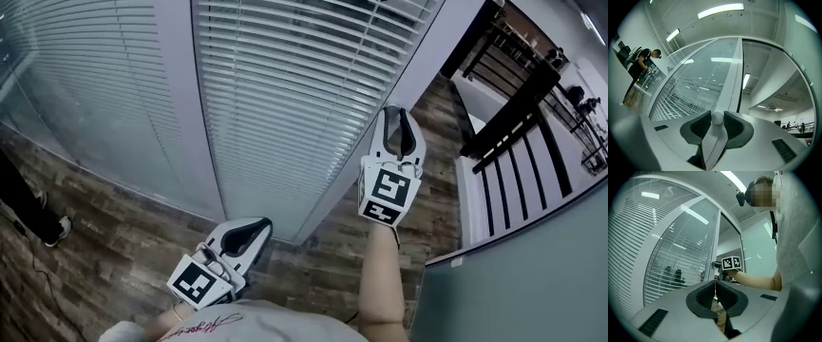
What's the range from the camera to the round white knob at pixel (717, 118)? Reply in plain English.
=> In this image, the depth of the round white knob at pixel (717, 118) is roughly 10.1 cm.
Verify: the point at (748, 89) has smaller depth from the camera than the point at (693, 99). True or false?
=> false
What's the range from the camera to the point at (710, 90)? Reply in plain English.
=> The point at (710, 90) sits 18.3 cm from the camera.
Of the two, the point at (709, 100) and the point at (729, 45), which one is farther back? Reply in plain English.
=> Given the point at (709, 100) and the point at (729, 45), the farther one from the lens is the point at (729, 45).
